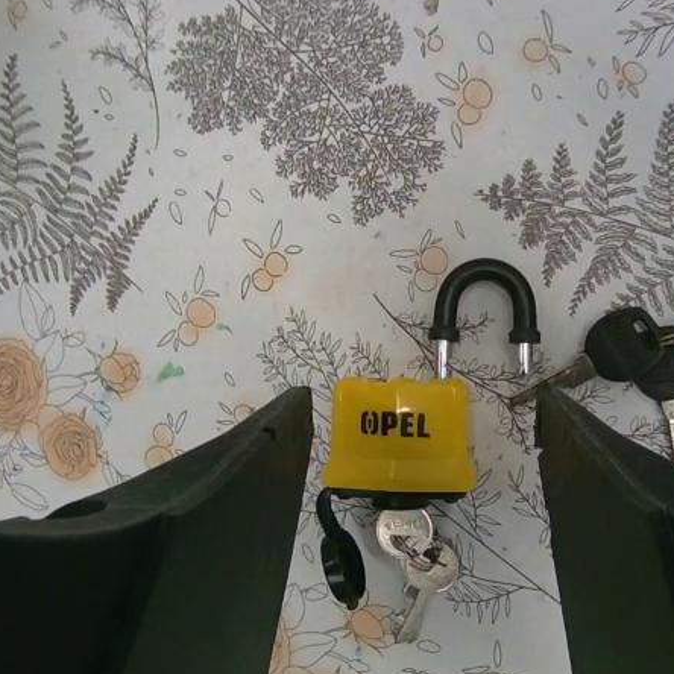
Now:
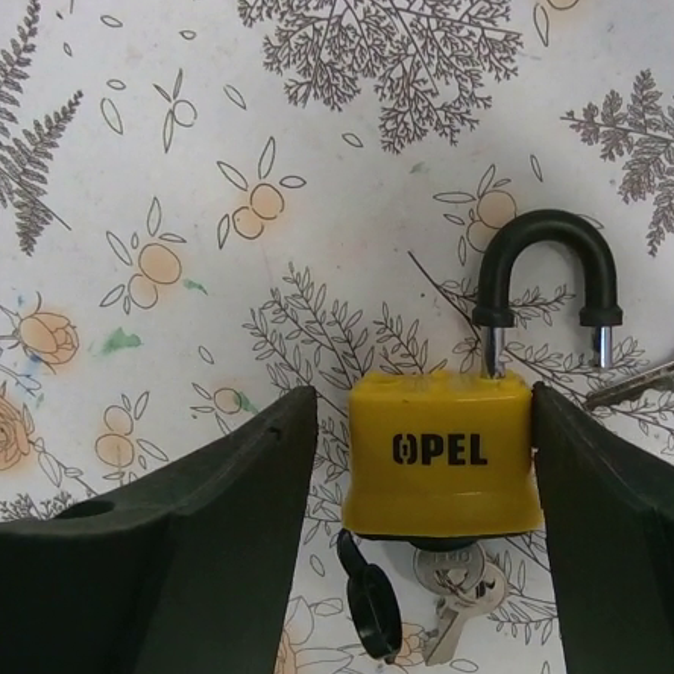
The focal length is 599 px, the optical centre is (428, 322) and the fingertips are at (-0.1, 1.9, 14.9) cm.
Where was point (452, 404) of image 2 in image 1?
[405, 389]
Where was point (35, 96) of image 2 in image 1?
[128, 203]
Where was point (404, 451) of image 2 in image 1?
[369, 424]
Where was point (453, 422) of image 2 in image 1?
[405, 403]
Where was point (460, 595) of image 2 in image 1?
[415, 559]
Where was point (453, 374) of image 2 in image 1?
[407, 381]
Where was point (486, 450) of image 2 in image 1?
[429, 426]
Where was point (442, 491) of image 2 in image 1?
[396, 456]
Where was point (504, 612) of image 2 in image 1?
[459, 592]
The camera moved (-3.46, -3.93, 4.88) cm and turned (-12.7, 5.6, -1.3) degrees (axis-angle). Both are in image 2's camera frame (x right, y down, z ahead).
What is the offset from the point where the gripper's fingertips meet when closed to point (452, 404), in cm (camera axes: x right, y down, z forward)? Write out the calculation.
In image 1: (405, 389)
Lens distortion: small
Corrected for the turn = (405, 389) rotated by (12.7, -5.6, 1.3) degrees = (346, 254)
Parallax in y = 254 - 404 = -150 px
Pixels from centre = 254 - 322 = -68 px
Depth = (focal length * move down - pixels from centre * move ahead) / parallax = (599 * (-3.93) - (-68) * 4.88) / (-150) = (-2354.07 - (-331.84)) / (-150) = -2022.23 / (-150) = 13.5 cm
Right of the camera = (x - centre x) * depth / focal length = (452 - 428) * 13.5 / 599 = 0.5 cm
Down from the camera = (y - centre y) * depth / focal length = (404 - 322) * 13.5 / 599 = 1.8 cm
From the fingertips = (right, down, depth) - fingertips = (0.5, 1.8, 13.5) - (-0.1, 1.9, 14.9) = (0.6, -0.1, -1.4) cm
Would the fingertips close on that exact spot? maybe
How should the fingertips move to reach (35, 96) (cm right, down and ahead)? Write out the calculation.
In image 1: (128, 203)
Lens distortion: small
Corrected for the turn = (128, 203) rotated by (12.7, -5.6, 1.3) degrees = (28, 35)
Parallax in y = 35 - 96 = -61 px
Pixels from centre = 35 - 322 = -287 px
Depth = (focal length * move down - pixels from centre * move ahead) / parallax = (599 * (-3.93) - (-287) * 4.88) / (-61) = (-2354.07 - (-1400.56)) / (-61) = -953.51 / (-61) = 15.6 cm
Right of the camera ≈ -10.4 cm
Down from the camera ≈ -6.0 cm
From the fingertips = (right, down, depth) - fingertips = (-10.4, -6.0, 15.6) - (-0.1, 1.9, 14.9) = (-10.3, -7.9, 0.7) cm
Would the fingertips close on that exact spot? no
